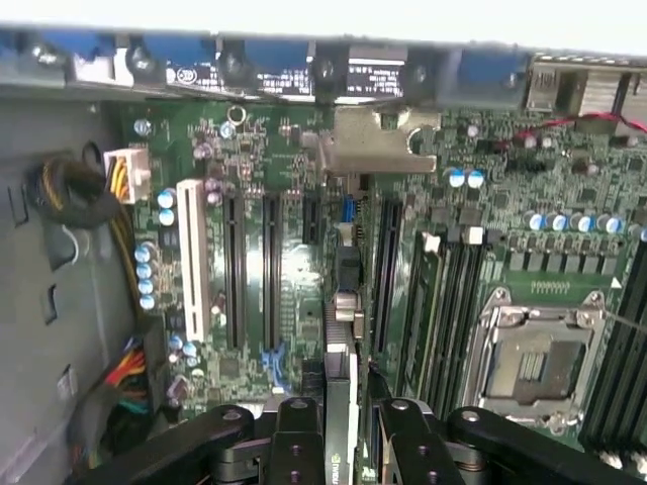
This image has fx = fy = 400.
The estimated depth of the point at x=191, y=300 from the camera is 8.3 inches.
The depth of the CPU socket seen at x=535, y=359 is 9.3 inches.
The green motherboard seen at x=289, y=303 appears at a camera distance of 8.9 inches.
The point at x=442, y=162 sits 7.9 inches from the camera.
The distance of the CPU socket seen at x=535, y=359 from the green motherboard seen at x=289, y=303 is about 5.9 inches.
